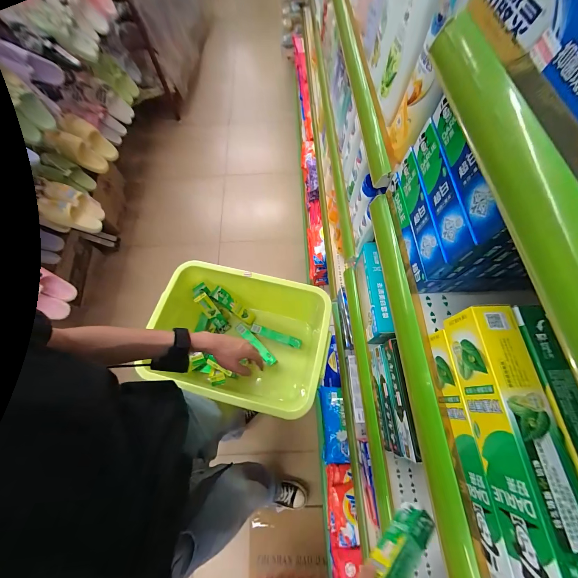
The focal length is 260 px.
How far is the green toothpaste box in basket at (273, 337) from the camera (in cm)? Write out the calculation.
Opposite edges: (250, 327), (301, 345)
Actual size ≈ 20.1 cm
Apparent size = sqrt((301 - 250)^2 + (345 - 327)^2) = 54 px
Distance from the camera = focal length * actual size / apparent size = 260 * 20.1 / 54 = 96.8 cm
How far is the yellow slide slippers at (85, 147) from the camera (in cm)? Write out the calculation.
Opposite edges: (58, 118), (118, 158)
Actual size ≈ 38.3 cm
Apparent size = sqrt((118 - 58)^2 + (158 - 118)^2) = 72 px
Distance from the camera = focal length * actual size / apparent size = 260 * 38.3 / 72 = 138.3 cm
